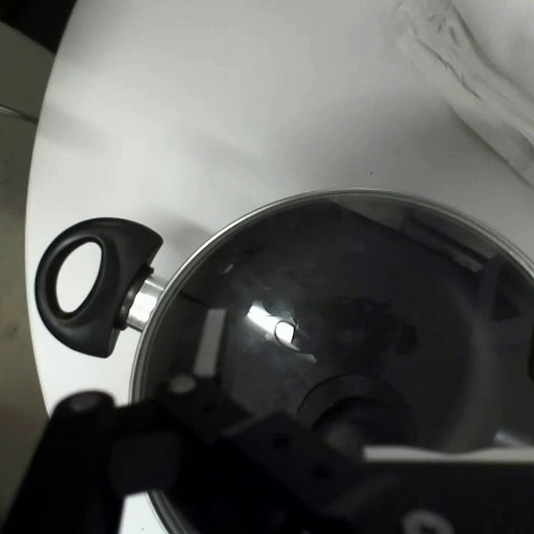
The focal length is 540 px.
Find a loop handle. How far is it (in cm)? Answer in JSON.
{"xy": [122, 271], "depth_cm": 30.4}
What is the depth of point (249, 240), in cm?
29.6
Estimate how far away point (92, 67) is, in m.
0.401
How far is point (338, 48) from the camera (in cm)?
38.3
